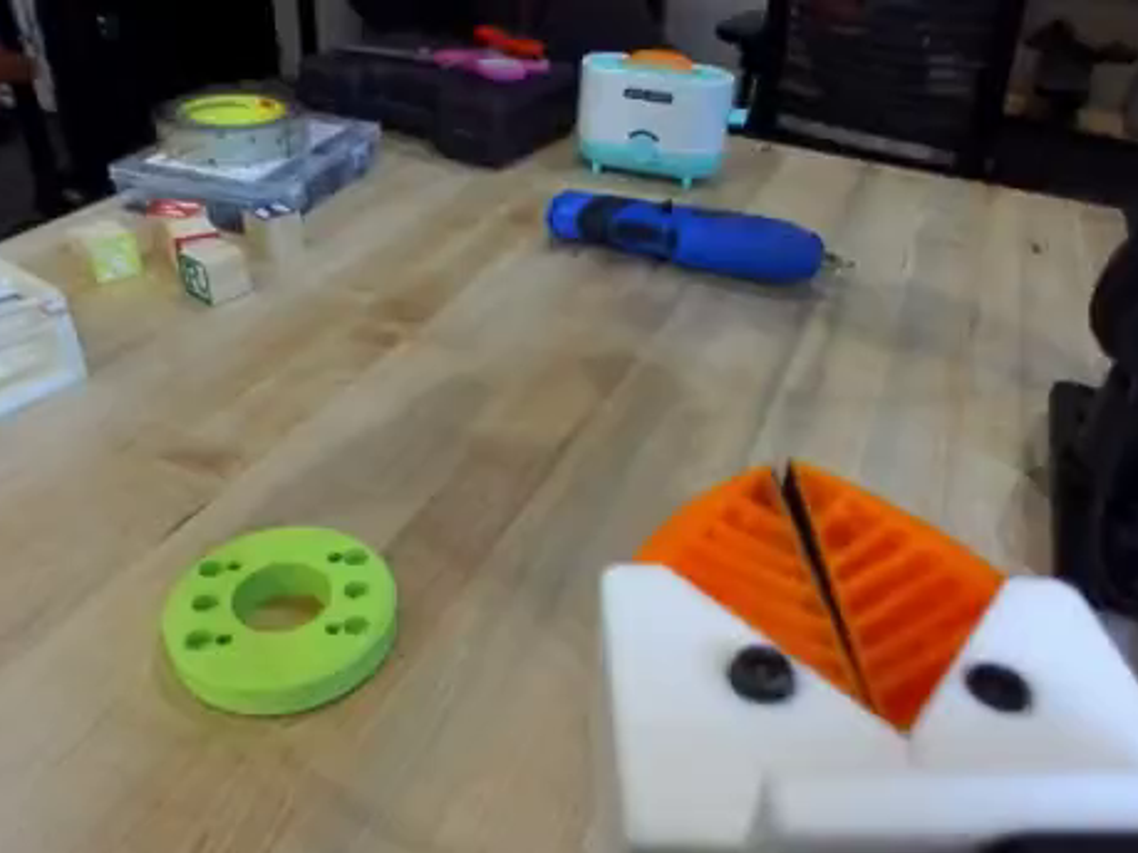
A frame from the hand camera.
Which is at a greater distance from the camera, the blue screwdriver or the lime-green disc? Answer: The blue screwdriver.
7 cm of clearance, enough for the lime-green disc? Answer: No.
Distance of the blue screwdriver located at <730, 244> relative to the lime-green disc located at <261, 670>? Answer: About 44.8 cm.
